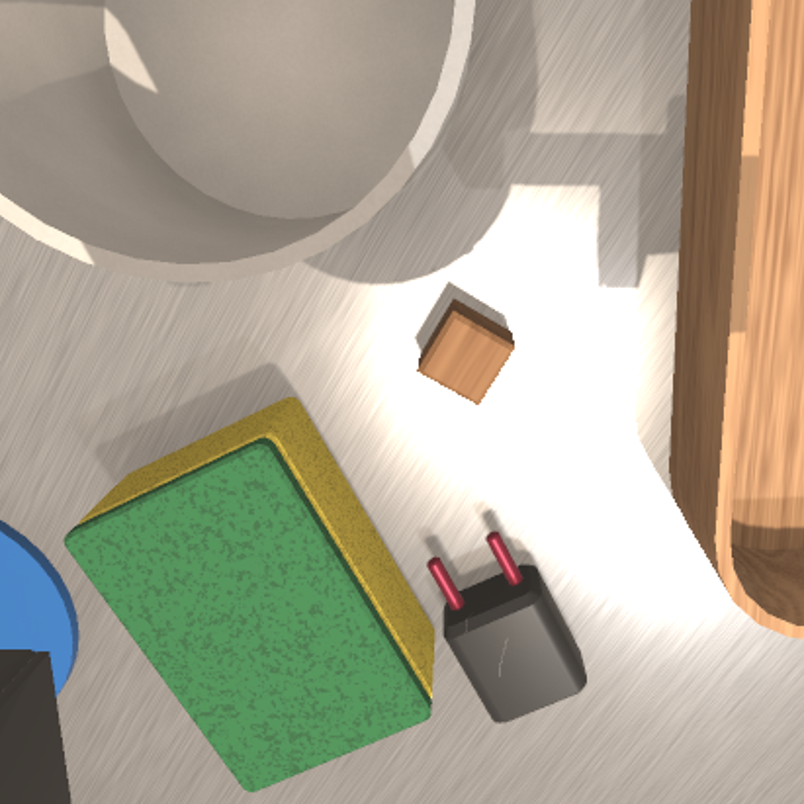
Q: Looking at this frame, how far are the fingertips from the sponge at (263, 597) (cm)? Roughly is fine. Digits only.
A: 12
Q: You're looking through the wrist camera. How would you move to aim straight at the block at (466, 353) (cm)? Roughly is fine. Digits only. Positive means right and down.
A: 0, -2
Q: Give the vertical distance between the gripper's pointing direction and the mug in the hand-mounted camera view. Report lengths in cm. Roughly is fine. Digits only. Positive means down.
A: -9
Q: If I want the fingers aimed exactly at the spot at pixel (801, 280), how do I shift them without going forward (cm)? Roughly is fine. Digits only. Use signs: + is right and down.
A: 9, -4
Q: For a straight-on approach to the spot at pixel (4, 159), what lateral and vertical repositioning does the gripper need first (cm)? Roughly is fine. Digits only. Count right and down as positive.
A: -8, -6
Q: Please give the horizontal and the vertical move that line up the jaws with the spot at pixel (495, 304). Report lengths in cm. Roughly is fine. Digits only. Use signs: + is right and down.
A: 1, -3
